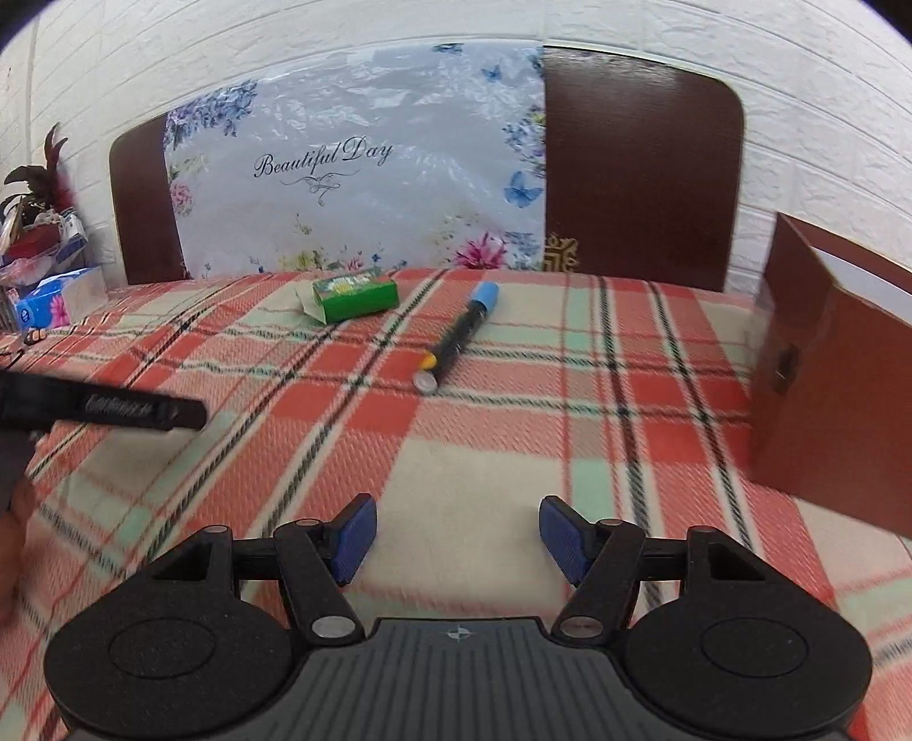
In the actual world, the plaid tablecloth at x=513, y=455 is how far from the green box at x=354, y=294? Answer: Roughly 18.1 cm in a straight line.
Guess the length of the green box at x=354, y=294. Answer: It measures roughly 6.0 cm.
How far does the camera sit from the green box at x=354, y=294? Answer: 30.0 cm or so.
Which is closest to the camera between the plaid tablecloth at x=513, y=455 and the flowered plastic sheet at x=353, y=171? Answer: The plaid tablecloth sits closer.
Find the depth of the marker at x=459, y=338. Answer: Approximately 26.7 cm.
